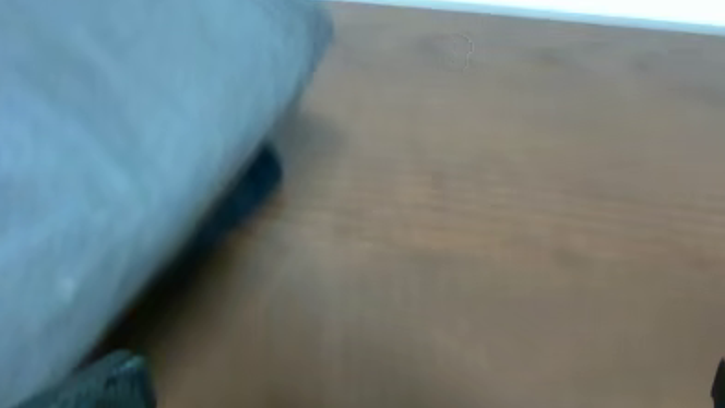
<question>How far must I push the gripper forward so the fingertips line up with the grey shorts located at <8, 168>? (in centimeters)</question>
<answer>9.2cm</answer>
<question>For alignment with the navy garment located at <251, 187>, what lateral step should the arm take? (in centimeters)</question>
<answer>left 11.0cm</answer>
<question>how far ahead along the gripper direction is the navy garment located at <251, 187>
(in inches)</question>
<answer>9.5in</answer>
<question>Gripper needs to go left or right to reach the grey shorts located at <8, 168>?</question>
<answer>left</answer>
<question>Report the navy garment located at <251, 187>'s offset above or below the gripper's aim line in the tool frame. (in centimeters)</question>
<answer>down 9.3cm</answer>
